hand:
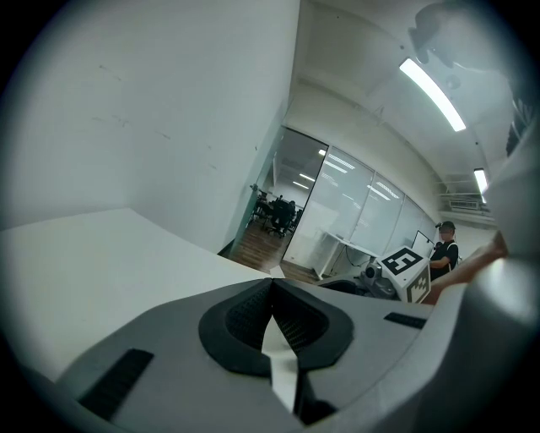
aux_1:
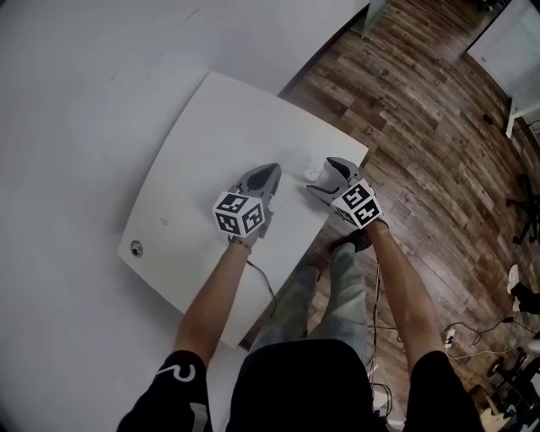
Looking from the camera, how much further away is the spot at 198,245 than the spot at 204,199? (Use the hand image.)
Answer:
That's about 14.4 cm.
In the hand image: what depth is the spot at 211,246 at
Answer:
That's 116.9 cm.
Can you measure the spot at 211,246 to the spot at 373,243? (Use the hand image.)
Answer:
It comes to 309.3 cm.
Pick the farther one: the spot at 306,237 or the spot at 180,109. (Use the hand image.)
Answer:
The spot at 306,237 sits farther back.
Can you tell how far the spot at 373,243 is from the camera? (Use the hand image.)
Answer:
About 233.0 cm from the camera.
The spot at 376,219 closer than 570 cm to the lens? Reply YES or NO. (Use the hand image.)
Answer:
YES
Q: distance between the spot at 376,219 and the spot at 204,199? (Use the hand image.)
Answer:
That's roughly 308.7 cm.
